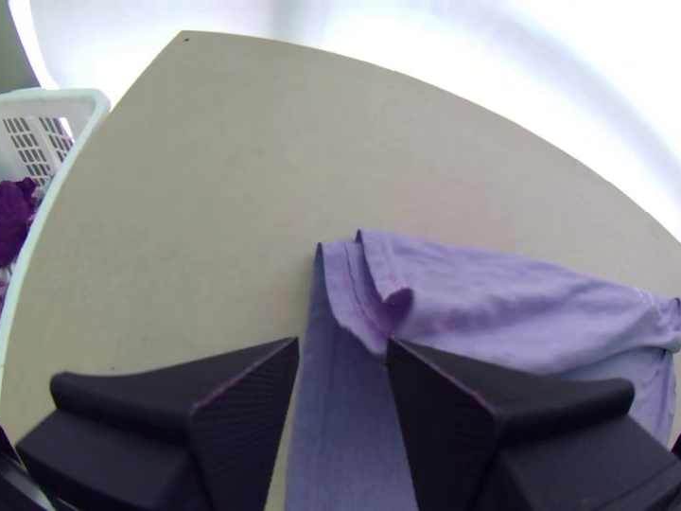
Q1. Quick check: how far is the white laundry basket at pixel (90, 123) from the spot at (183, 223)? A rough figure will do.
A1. 20 cm.

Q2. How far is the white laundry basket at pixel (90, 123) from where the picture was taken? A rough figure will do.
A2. 27 cm.

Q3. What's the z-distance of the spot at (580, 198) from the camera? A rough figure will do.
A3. 38 cm.

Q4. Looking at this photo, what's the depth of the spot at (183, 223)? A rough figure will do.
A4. 25 cm.

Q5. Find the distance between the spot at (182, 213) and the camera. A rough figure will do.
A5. 25 cm.

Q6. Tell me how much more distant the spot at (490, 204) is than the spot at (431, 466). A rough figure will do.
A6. 26 cm.

